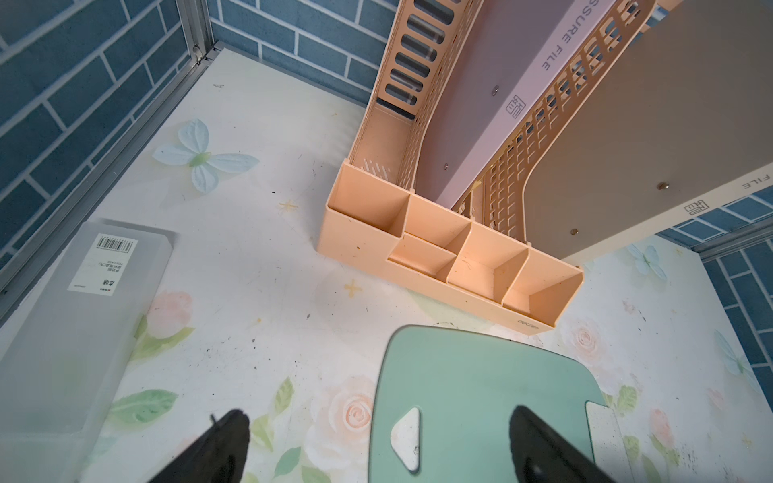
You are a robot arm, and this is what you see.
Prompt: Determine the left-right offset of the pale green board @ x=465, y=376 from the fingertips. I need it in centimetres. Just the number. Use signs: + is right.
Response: 11.0

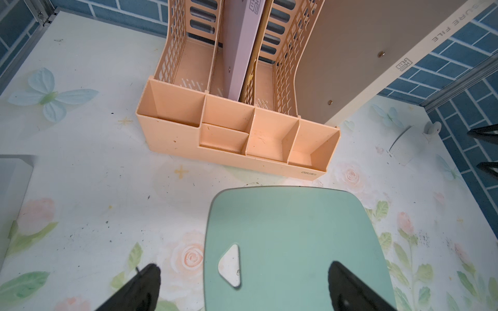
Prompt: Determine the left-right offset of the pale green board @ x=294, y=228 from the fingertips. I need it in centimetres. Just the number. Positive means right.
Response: 9.4

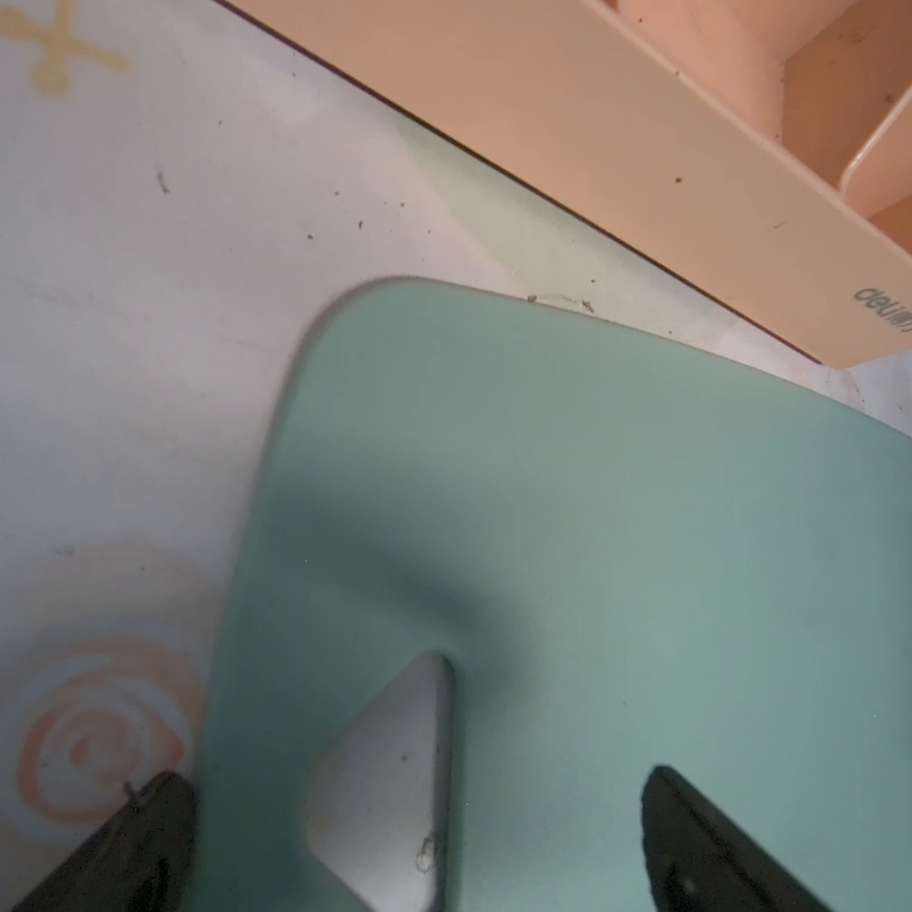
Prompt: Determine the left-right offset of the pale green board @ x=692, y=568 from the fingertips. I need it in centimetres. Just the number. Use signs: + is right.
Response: 8.5

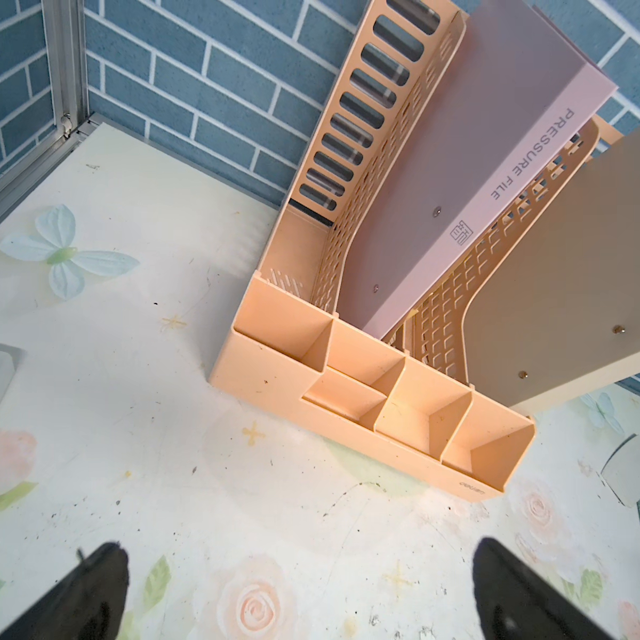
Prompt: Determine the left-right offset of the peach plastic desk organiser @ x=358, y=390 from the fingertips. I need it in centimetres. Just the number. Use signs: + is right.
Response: 5.7

